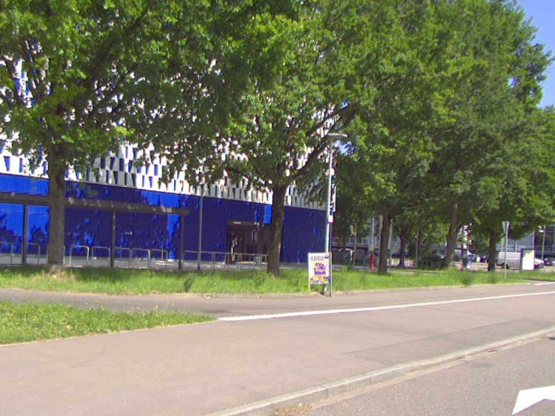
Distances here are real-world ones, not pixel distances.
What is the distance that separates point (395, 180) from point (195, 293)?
18.3 metres

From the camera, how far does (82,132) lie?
16358mm

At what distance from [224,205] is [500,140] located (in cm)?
1754

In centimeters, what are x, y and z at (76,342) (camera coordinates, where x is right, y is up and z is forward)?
(-263, -170, 727)

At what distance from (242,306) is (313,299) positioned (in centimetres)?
334

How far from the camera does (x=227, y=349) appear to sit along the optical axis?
779cm

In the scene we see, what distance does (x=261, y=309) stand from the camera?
1240 centimetres

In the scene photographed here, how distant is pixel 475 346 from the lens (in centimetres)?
1025

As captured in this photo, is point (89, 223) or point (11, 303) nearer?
point (11, 303)

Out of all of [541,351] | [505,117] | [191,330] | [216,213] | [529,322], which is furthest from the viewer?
[216,213]

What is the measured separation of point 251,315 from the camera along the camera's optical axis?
11.3m

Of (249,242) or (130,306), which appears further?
(249,242)

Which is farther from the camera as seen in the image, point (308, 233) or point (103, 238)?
point (308, 233)

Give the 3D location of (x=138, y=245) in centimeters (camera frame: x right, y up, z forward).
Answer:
(-848, -213, 3463)

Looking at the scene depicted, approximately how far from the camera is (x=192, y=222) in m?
39.0

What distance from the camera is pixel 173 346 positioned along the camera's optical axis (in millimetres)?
7741

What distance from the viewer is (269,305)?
13355 mm

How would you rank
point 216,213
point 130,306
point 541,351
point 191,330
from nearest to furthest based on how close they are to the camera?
point 191,330
point 130,306
point 541,351
point 216,213

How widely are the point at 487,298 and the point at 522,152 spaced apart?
60.2 ft

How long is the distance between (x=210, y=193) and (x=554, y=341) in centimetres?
3037

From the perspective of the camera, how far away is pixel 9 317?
8217 millimetres

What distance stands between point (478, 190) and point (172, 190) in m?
17.5

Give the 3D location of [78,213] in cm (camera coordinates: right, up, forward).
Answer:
(-1090, -26, 3091)
